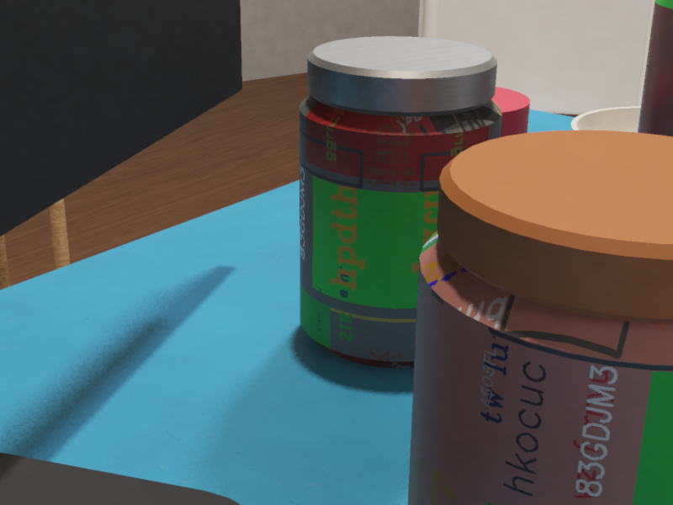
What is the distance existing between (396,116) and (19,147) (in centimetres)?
12.1

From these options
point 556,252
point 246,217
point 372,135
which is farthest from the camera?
point 246,217

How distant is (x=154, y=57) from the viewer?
0.338 m

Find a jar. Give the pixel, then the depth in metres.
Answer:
[380, 181], 0.329 metres

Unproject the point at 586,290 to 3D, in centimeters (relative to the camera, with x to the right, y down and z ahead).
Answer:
(4.3, 0.7, 17.2)

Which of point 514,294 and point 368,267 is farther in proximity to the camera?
point 368,267

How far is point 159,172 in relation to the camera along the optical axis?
3.124 meters

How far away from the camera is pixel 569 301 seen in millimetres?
174

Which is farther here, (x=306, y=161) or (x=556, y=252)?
(x=306, y=161)

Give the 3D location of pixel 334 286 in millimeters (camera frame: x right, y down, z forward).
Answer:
(-1, 12, 352)

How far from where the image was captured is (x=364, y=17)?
15.139 feet

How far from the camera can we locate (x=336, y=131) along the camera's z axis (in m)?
0.331

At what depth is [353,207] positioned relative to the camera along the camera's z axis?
0.336 meters

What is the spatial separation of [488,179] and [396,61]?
0.144 metres

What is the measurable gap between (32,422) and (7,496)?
0.055 metres

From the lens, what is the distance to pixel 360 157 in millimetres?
329

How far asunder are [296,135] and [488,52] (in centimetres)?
322.4

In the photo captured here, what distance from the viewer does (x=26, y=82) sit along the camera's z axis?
0.266 metres
